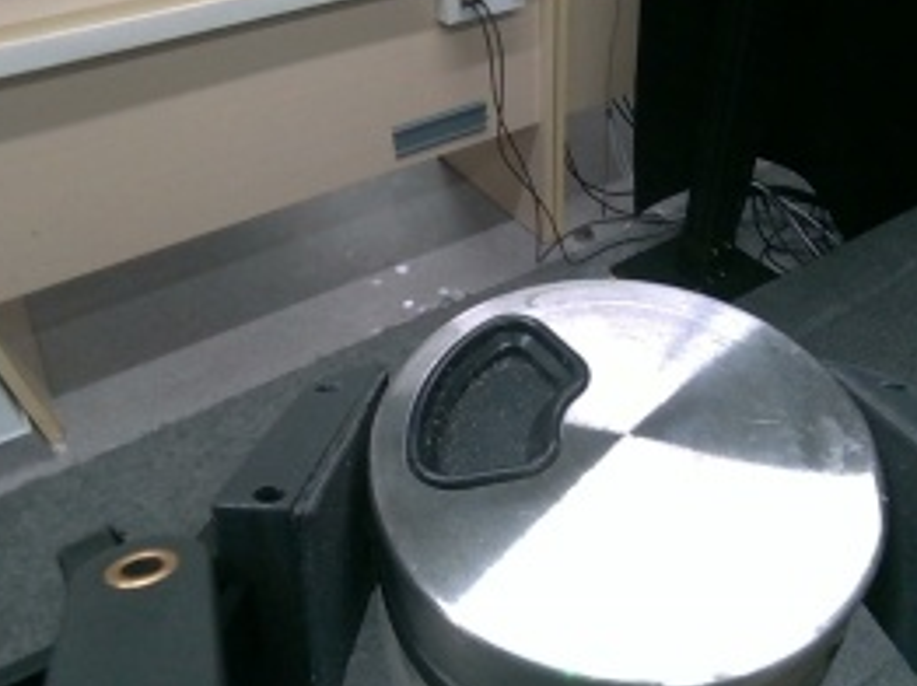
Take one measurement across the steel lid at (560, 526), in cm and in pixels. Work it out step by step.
Actual span ≈ 5.5 cm
Opposite edges: (379, 526), (880, 526)
Span in pixels = 880 − 379 = 501 px
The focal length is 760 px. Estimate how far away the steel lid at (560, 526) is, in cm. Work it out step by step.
Distance = focal length × actual span / span in pixels = 760 × 5.5 / 501 = 8.3 cm
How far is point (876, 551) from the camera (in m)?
0.082
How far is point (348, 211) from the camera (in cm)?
200.0
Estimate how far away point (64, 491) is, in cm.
53.0
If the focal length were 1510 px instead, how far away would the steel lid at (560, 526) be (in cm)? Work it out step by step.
Distance = focal length × actual span / span in pixels = 1510 × 5.5 / 501 = 16.6 cm
